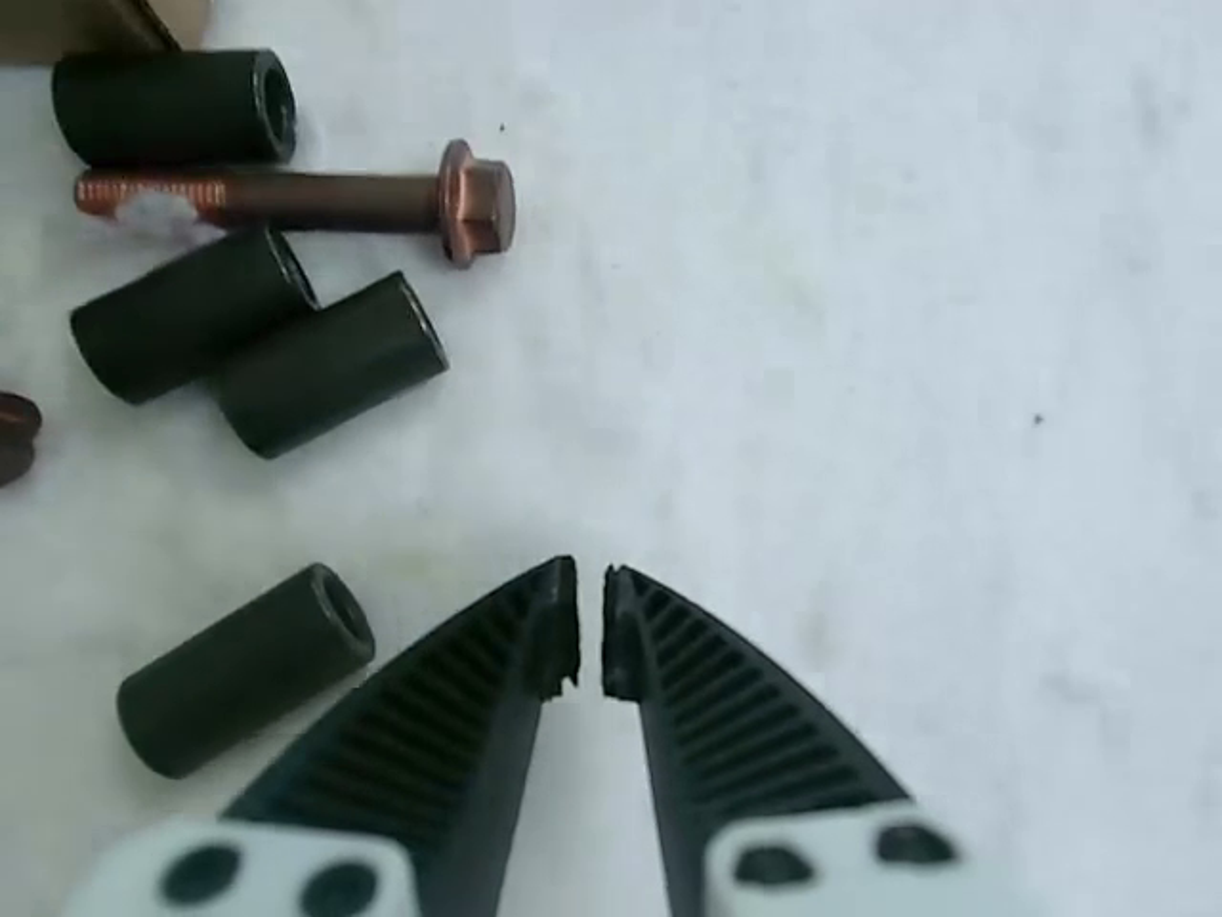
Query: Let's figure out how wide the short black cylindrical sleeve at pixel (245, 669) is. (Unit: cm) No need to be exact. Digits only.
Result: 2
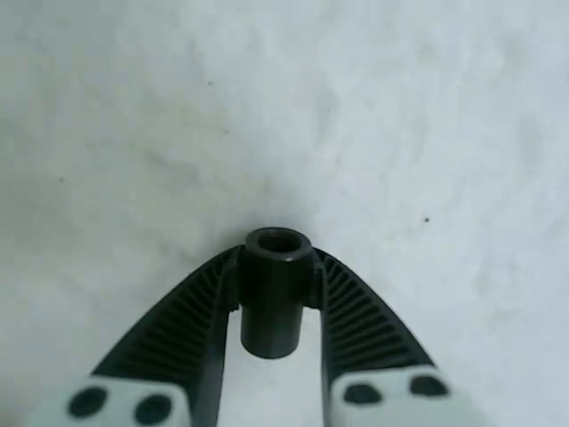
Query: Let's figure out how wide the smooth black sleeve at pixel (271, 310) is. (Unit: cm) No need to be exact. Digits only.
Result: 2
